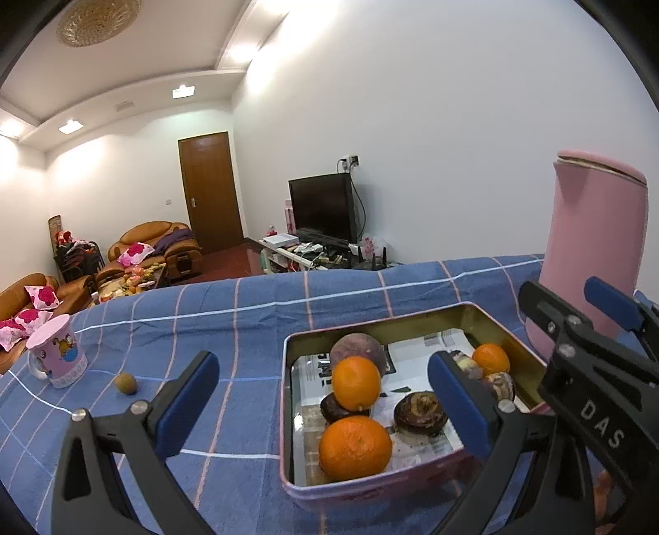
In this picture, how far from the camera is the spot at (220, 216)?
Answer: Approx. 13.3 ft.
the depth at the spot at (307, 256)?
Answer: Approx. 5.7 ft.
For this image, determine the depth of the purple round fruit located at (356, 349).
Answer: Approx. 0.6 ft.
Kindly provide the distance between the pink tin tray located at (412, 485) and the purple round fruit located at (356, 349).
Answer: Approx. 0.4 ft.
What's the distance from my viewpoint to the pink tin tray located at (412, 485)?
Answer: Approx. 0.3 ft.
